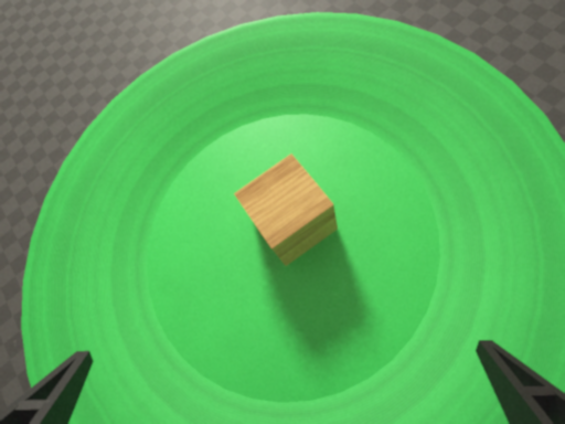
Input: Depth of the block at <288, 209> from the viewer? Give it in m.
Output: Maybe 0.162 m.
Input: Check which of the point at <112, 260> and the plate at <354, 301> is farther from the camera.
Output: The point at <112, 260> is further.
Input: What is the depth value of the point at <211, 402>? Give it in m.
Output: The camera is 0.168 m from the point at <211, 402>.
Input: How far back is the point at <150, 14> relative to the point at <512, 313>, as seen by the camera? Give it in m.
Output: Looks like 0.131 m.
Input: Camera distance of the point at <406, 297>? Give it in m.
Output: I'd say 0.170 m.
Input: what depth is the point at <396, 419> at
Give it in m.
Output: Roughly 0.149 m from the viewpoint.
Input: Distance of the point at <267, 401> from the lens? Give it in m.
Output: The camera is 0.166 m from the point at <267, 401>.
